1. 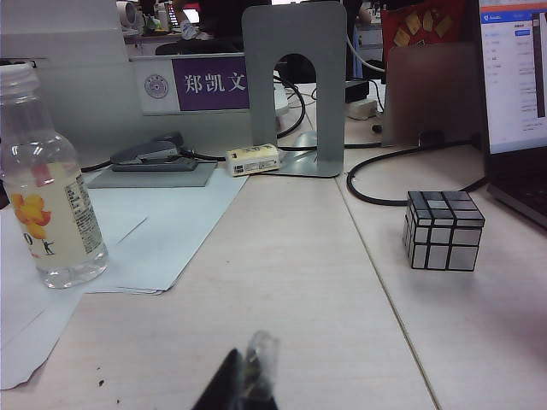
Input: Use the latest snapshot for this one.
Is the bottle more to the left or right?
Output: left
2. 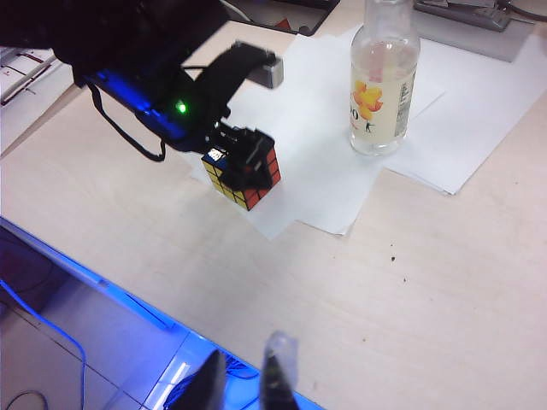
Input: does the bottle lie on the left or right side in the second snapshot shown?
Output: right
